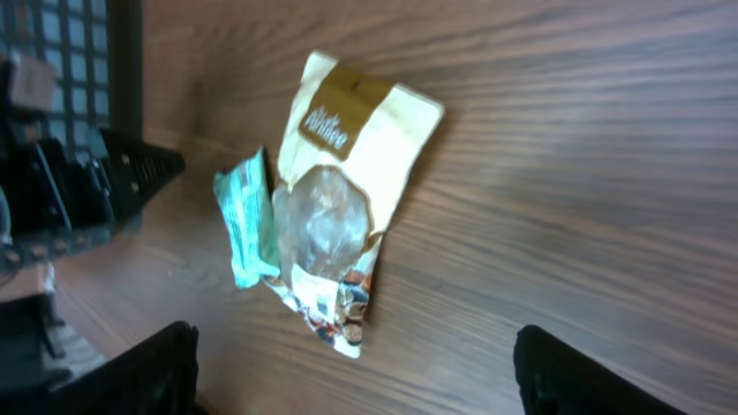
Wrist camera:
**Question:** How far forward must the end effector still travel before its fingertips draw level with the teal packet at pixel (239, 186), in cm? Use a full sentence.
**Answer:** The approach-axis offset between the TCP and the teal packet is 27.4 cm.

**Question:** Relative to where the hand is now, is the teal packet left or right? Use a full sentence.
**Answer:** With the gripper as reference, the teal packet sits to the left.

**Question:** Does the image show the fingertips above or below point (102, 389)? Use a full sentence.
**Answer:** In the image, the fingertips are above point (102, 389).

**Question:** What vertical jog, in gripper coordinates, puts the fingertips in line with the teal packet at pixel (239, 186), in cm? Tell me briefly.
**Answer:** Go 6.5 cm down.

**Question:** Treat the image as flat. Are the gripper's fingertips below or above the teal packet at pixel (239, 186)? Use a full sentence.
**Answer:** The gripper's fingertips appear below the teal packet at pixel (239, 186) in the image.

